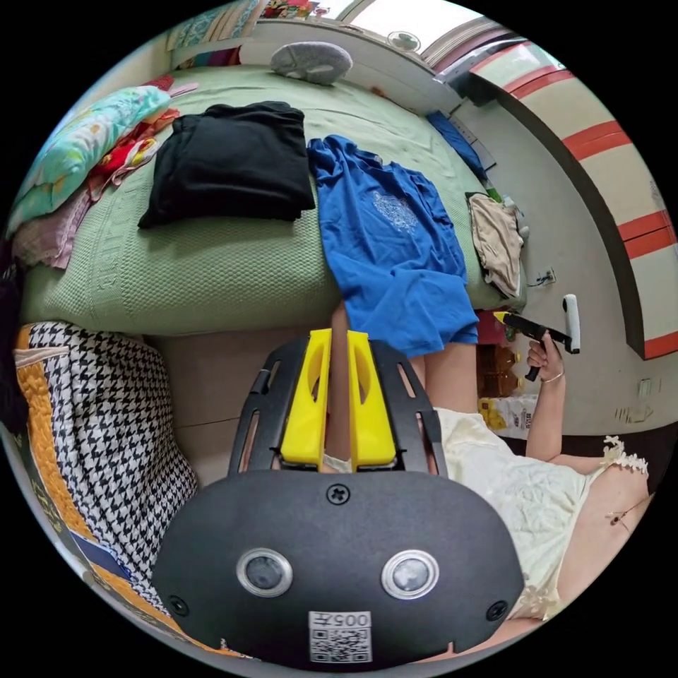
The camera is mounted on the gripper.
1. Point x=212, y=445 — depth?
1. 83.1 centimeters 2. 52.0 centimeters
2
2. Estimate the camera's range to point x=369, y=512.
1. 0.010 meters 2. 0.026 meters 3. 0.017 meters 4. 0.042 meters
4
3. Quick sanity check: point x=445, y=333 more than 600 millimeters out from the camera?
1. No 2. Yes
1
